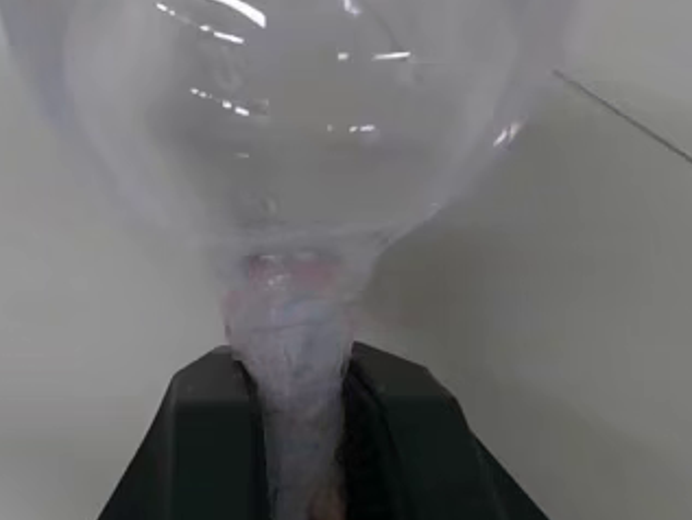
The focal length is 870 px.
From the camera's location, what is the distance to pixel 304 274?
0.287ft

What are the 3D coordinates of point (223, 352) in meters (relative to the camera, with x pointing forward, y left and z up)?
(0.086, 0.012, -0.010)

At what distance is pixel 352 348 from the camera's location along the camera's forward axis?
3.51 inches

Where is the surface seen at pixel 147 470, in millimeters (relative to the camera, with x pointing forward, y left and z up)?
(68, 16, -17)

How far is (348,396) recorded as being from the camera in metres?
0.08

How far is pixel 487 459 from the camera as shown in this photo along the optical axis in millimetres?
73

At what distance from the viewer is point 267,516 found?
6.5 cm

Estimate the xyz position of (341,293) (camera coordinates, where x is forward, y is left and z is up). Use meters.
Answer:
(0.089, 0.001, -0.004)

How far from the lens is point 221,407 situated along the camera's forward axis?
7.2cm

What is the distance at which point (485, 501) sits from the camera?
2.70 inches

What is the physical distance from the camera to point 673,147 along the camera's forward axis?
0.16m

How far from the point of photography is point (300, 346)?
84 mm
